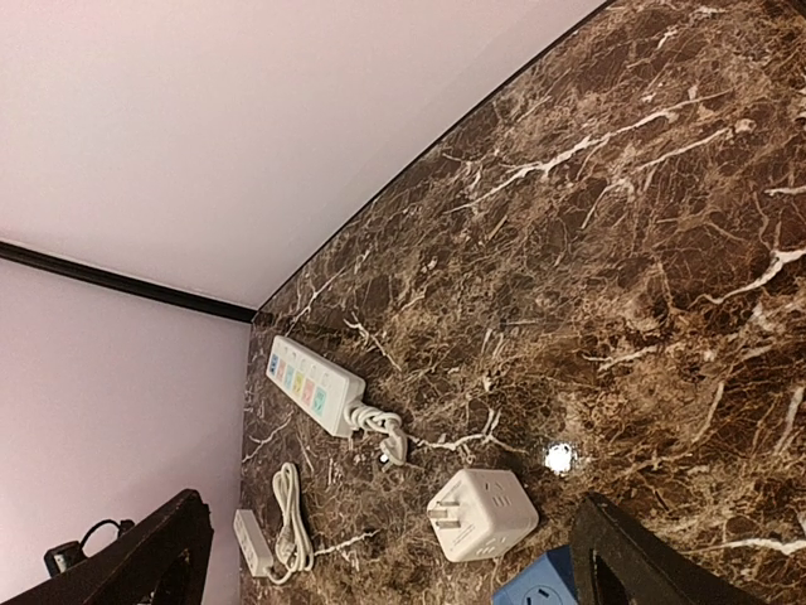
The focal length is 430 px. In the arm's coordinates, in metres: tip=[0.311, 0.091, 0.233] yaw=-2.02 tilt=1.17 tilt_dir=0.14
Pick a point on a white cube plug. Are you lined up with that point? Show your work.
White cube plug: pixel (482, 513)
Going straight down, the gripper lands at: (681, 472)
Gap right in the image ≈ -0.122 m
Gap up in the image ≈ -0.011 m
Image right, in the arm's axes = (cos(yaw), sin(yaw)) = (cos(-2.02), sin(-2.02)) = (-0.434, -0.901)
Image up, in the arm's axes = (-sin(yaw), cos(yaw)) = (0.901, -0.434)
Move = gap right * image right + gap up * image up = -0.122 * (-0.434, -0.901) + (-0.011) * (0.901, -0.434) = (0.043, 0.115) m
New position = tip + move = (0.311, 0.091) + (0.043, 0.115) = (0.354, 0.206) m
Distance to move = sqrt(0.043^2 + 0.115^2) = 0.123 m
Lined up (within 0.02 m)? 0.123 >= 0.02, so no
